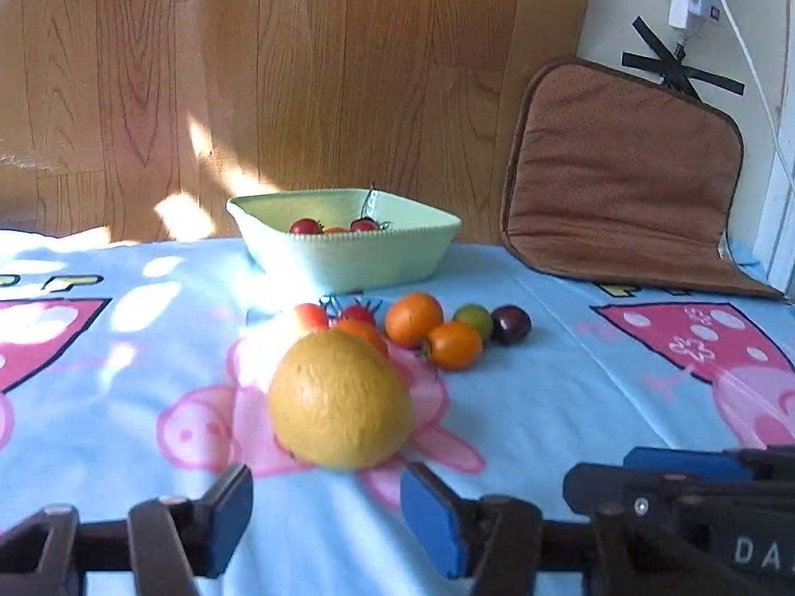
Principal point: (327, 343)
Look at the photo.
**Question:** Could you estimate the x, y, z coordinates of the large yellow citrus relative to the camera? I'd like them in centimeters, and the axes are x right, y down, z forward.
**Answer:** 0.2, 2.0, 20.9

